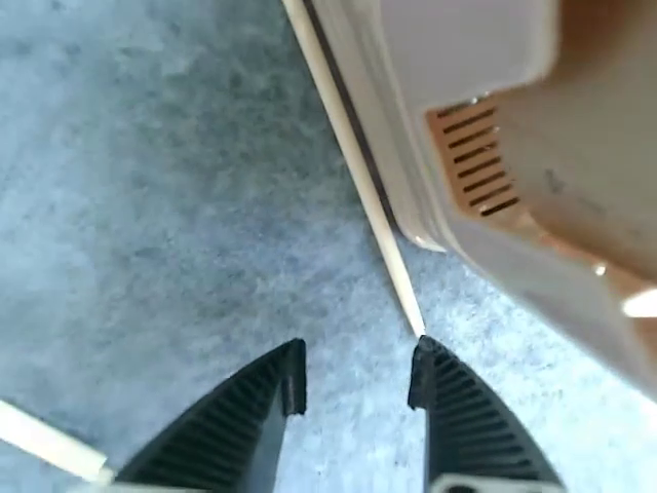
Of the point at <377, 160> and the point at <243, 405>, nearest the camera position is the point at <243, 405>.
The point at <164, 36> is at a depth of 12.1 centimeters.
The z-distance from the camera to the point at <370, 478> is 17.3 centimeters.
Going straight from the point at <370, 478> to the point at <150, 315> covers 10.0 centimeters.
